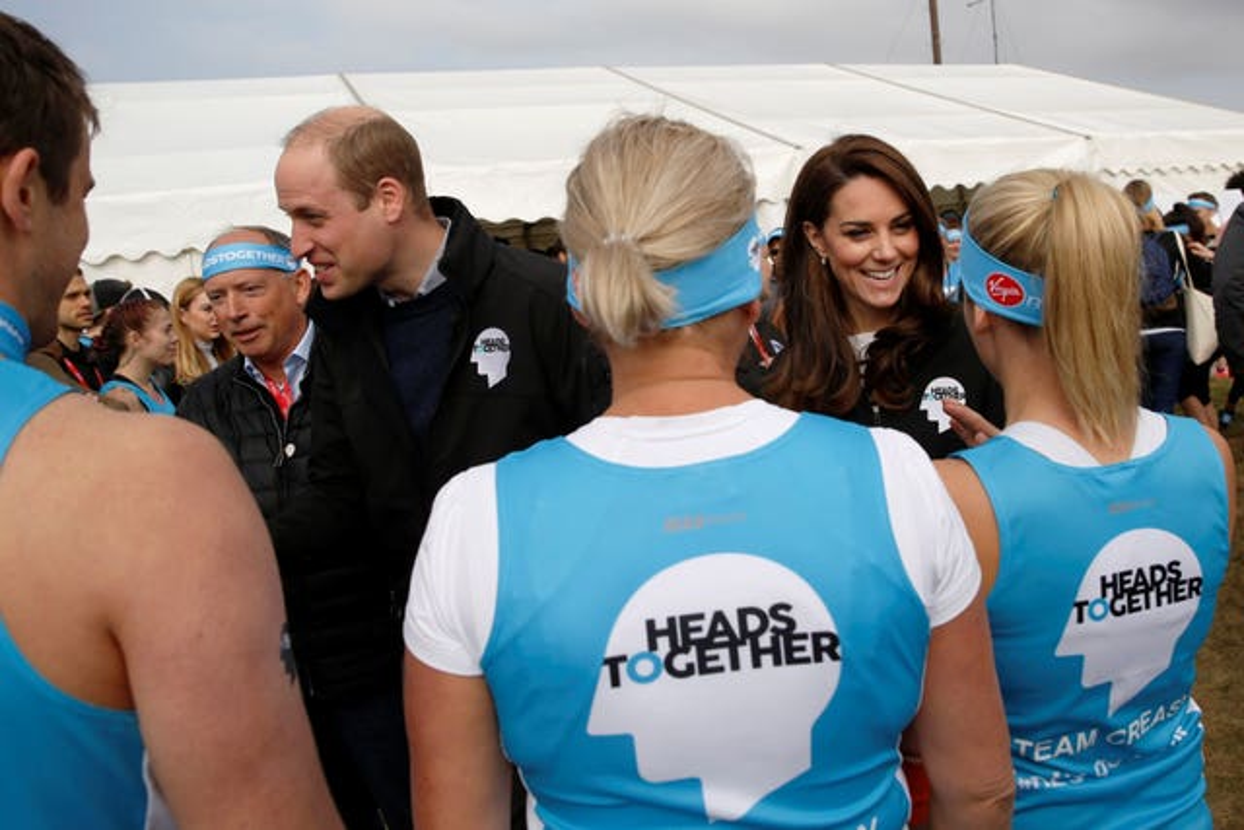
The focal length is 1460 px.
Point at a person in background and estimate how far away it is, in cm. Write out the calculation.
Location: (871, 300)
Endpoints: (832, 144), (926, 451)
Span in pixels = sqrt((926 - 832)^2 + (451 - 144)^2) = 321 px
Actual span: about 49.4 cm
Depth = focal length * actual span / span in pixels = 1460 * 49.4 / 321 = 224.7 cm
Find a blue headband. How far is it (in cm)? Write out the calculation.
Location: (704, 278)
Endpoints: (574, 308), (759, 267)
Span in pixels = sqrt((759 - 574)^2 + (308 - 267)^2) = 189 px
Actual span: about 18.2 cm
Depth = focal length * actual span / span in pixels = 1460 * 18.2 / 189 = 140.6 cm
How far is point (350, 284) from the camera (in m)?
2.189
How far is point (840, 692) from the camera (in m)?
1.360
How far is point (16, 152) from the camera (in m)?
1.287
